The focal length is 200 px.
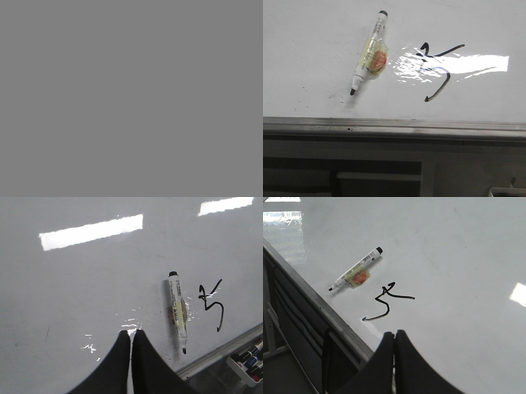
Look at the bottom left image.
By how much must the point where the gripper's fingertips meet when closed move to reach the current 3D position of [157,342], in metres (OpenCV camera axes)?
(0.041, 0.055, 0.208)

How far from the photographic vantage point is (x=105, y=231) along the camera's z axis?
32.8 centimetres

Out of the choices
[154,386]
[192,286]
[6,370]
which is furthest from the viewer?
[192,286]

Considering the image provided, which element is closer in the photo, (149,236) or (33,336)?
(33,336)

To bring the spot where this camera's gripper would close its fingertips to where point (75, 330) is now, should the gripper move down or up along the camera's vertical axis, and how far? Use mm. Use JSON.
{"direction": "down", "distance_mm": 28}

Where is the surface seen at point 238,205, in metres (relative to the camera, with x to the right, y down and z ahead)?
(0.239, -0.183, 0.458)

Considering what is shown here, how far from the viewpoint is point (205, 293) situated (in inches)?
14.93

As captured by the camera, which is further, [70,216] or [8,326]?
[70,216]

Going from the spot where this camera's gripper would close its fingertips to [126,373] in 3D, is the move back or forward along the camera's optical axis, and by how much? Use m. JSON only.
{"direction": "back", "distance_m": 0.045}

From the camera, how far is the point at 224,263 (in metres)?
0.411

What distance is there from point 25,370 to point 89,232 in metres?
0.210

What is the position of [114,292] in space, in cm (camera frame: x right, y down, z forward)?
(-2.7, 0.9, 31.5)

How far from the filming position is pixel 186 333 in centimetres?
32.2

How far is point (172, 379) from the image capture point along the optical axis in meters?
0.069

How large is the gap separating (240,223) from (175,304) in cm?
26.7

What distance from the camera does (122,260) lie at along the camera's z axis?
330 mm

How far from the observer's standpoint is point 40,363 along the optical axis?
0.262 metres

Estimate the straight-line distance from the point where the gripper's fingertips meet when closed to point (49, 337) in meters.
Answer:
0.192

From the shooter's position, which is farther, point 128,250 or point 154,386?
point 128,250

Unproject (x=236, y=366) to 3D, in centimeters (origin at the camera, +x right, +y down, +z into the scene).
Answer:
(26.2, 19.8, 51.0)

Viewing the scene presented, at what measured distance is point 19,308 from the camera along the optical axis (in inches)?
10.44

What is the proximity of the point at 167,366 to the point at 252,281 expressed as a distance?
1.405 ft

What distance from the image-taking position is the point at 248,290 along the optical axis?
0.421 meters

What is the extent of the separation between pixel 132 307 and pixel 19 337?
0.521 feet

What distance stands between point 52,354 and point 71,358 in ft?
0.078

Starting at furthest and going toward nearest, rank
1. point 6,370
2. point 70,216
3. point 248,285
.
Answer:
point 248,285 > point 70,216 > point 6,370

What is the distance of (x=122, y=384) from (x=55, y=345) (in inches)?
9.22
